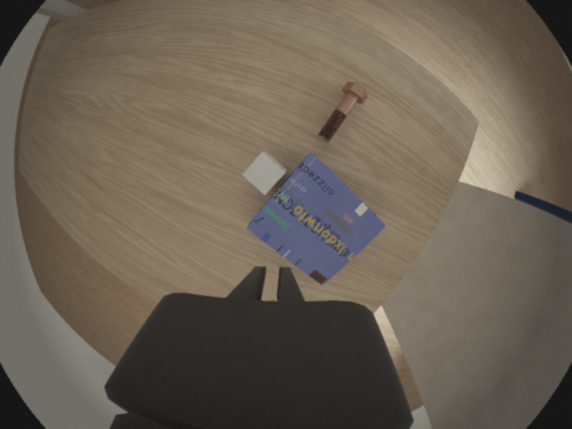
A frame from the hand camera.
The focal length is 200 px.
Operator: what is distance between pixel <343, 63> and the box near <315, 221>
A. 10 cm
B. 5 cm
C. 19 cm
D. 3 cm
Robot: C
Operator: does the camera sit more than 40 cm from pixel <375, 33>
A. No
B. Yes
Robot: B
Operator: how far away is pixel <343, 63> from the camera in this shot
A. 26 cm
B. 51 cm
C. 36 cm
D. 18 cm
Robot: D
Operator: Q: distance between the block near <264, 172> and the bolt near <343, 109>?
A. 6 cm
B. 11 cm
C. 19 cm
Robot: B
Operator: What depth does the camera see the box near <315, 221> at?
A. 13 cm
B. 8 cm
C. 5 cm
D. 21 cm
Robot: D
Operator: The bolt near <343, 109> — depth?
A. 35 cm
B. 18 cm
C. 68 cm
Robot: B
